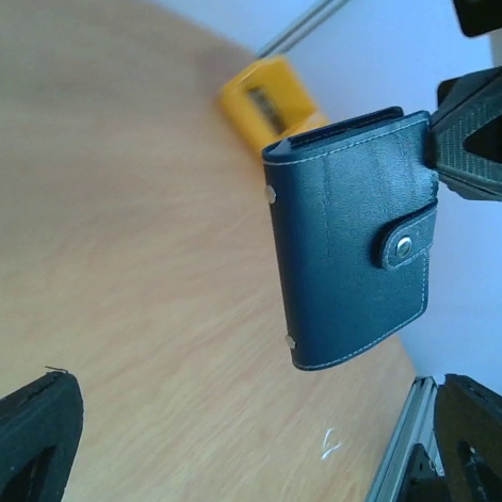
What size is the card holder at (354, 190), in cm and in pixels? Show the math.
Actual size ≈ 10.1 cm
Edge pixels: (344, 121), (374, 345)
Size in the image = √((374 − 344)² + (345 − 121)²) = 226 px
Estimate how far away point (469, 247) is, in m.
0.743
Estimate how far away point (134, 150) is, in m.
0.420
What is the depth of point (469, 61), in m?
0.699
